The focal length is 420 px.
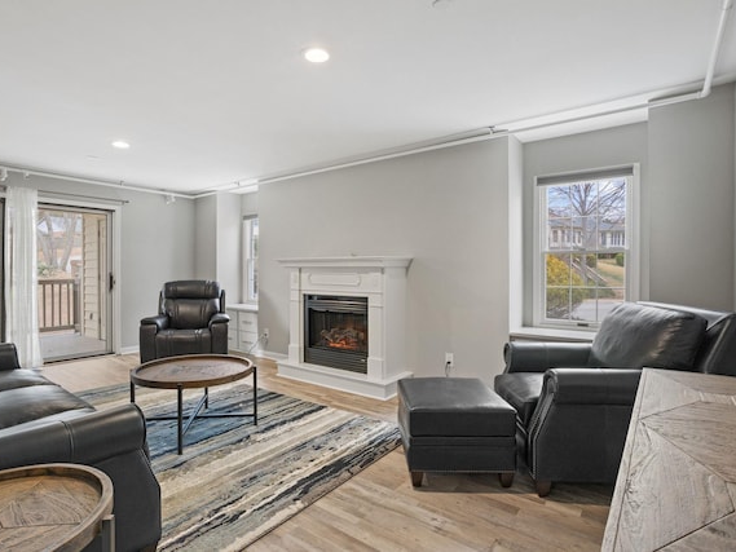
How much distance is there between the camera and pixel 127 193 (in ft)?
18.4

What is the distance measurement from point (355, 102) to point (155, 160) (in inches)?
102

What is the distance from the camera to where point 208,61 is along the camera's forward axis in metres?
2.35

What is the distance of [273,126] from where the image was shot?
3.43 m

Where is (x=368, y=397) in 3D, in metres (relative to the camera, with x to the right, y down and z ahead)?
(0.00, 1.10, 3.84)

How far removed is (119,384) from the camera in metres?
4.13

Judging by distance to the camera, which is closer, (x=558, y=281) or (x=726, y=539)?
(x=726, y=539)

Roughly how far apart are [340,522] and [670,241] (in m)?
2.75

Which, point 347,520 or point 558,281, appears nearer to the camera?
point 347,520

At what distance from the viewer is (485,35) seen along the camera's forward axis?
217cm

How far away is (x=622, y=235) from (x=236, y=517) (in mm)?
3461

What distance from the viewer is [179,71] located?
2.47m

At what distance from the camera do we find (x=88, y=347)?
19.4 ft

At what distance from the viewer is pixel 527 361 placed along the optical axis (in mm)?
2858

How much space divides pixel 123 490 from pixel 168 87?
2.34 metres

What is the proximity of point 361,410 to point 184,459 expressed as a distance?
141 cm

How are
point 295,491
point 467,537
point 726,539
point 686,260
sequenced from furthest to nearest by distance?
point 686,260 → point 295,491 → point 467,537 → point 726,539

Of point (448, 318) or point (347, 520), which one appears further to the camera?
point (448, 318)

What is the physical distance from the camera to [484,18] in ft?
6.62

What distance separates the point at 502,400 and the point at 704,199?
192 cm

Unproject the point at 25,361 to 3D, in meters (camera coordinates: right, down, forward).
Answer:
(-3.85, 0.96, 4.63)

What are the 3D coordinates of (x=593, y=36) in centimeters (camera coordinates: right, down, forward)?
(114, -122, 220)

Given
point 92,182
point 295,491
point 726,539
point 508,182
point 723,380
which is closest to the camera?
point 726,539
